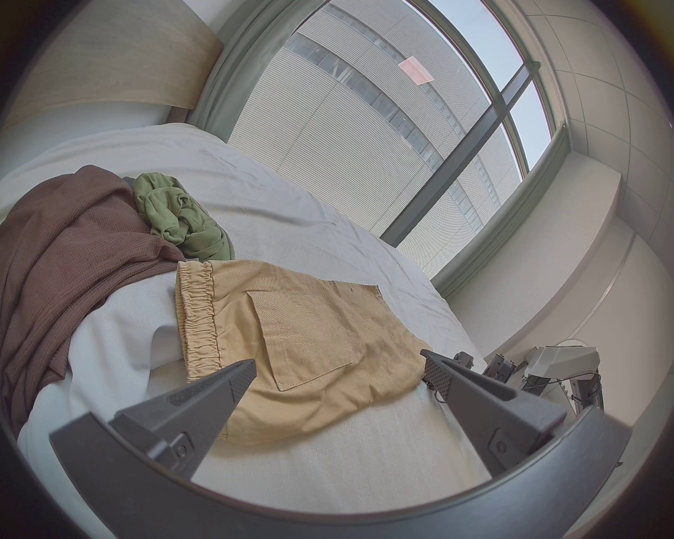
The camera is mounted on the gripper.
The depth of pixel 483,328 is 1472mm.
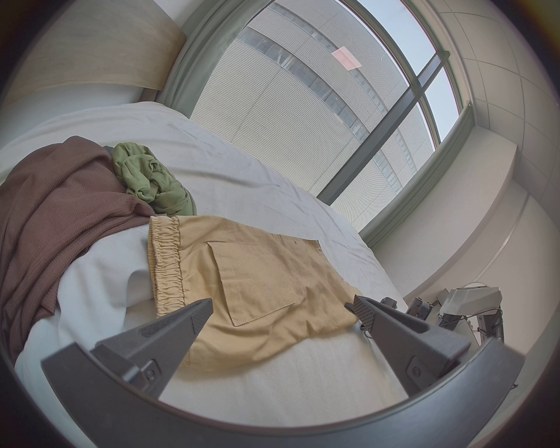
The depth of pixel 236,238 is 252mm.
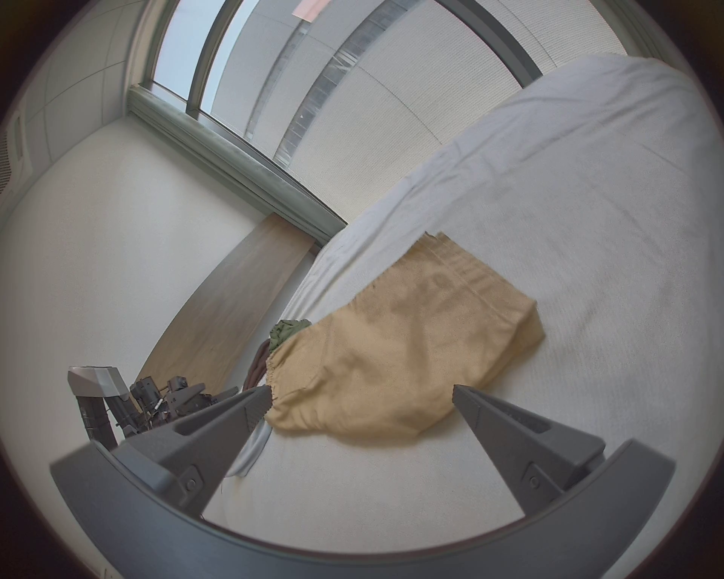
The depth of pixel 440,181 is 455mm.
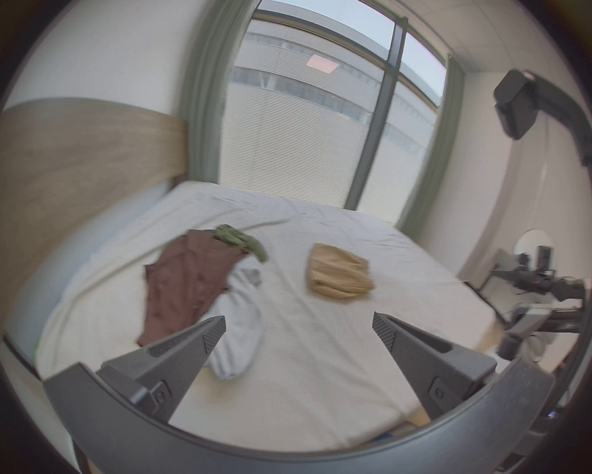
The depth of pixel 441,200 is 1535mm.
